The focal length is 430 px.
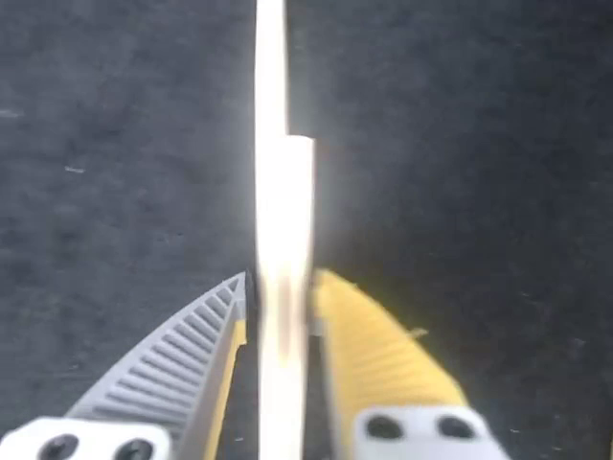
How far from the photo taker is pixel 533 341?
12.3cm

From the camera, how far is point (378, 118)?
0.336ft

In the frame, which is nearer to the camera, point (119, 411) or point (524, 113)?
point (119, 411)

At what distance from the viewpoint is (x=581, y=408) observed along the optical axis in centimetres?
13.1

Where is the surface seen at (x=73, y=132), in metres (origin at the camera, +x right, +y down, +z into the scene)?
(-0.053, -0.022, 0.105)

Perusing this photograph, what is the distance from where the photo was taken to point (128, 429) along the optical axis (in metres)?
0.072

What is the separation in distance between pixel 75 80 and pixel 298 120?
0.052 metres

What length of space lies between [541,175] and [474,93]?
2.8 centimetres

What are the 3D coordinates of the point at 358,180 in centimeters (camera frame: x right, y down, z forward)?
(1.6, -1.1, 10.8)

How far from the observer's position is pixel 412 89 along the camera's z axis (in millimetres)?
101

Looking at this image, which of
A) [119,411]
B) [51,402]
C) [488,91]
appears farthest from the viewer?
[51,402]

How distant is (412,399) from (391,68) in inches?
2.78

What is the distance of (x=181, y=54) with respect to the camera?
3.82 inches

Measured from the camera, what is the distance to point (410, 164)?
0.106 meters

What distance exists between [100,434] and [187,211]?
55 mm

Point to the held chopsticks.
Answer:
[273, 86]

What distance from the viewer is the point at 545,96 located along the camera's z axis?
0.102 metres

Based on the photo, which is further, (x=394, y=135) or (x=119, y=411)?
(x=394, y=135)
